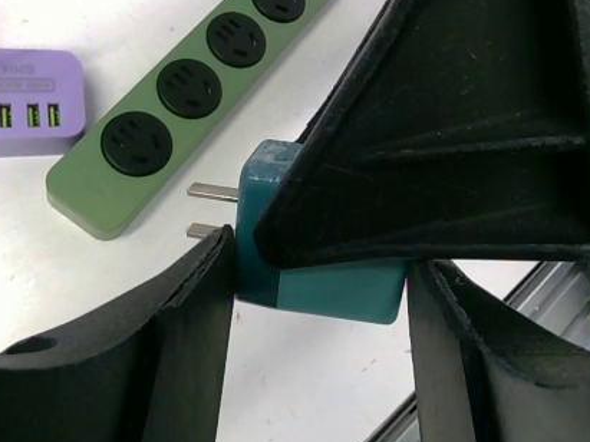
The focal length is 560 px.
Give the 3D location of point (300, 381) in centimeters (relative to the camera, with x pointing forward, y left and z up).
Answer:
(34.9, -0.4, -9.6)

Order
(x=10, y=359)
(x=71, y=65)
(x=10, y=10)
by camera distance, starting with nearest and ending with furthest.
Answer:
1. (x=10, y=359)
2. (x=71, y=65)
3. (x=10, y=10)

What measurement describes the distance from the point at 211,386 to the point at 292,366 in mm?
235

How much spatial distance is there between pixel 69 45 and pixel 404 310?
0.878 ft

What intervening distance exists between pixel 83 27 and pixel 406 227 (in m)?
0.291

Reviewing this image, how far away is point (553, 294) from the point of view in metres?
0.424

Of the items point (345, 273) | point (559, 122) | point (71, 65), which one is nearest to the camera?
point (559, 122)

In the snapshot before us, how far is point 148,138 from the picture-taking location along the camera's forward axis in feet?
1.024

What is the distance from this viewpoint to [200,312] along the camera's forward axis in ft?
0.356

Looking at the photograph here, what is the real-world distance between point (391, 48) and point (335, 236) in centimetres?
4.5

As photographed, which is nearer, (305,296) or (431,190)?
(431,190)

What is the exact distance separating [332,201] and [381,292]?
0.102 ft

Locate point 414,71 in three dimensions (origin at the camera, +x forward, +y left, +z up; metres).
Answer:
(0.107, -0.023, 0.029)

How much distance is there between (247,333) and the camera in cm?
34.3

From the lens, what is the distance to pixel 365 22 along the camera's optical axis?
1.348ft

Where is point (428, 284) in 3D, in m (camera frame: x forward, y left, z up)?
(0.113, -0.027, -0.013)

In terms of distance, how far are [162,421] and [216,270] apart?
0.037m

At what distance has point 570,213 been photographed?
0.107 m

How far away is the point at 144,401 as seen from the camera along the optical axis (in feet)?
0.268

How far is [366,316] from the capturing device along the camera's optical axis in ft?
0.477

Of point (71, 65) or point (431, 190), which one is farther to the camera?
point (71, 65)

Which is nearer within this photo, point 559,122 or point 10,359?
point 10,359

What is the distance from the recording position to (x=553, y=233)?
0.354 ft
